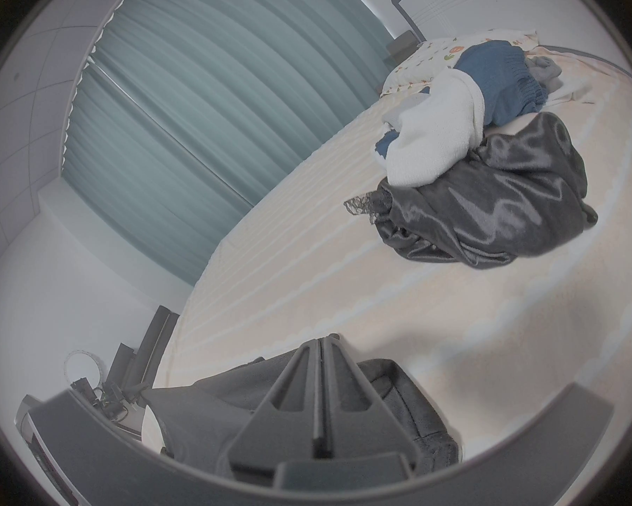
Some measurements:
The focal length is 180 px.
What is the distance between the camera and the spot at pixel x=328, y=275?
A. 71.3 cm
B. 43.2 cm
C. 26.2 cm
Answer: C. 26.2 cm
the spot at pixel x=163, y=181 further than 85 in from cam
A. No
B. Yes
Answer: A. No
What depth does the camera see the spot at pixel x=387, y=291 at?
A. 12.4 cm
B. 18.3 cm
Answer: B. 18.3 cm
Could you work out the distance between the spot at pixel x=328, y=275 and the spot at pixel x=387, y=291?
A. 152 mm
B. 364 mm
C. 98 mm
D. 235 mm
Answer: C. 98 mm
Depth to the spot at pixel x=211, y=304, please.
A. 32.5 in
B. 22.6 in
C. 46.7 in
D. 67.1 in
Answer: B. 22.6 in
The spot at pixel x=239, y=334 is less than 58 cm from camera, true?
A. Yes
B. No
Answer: A. Yes
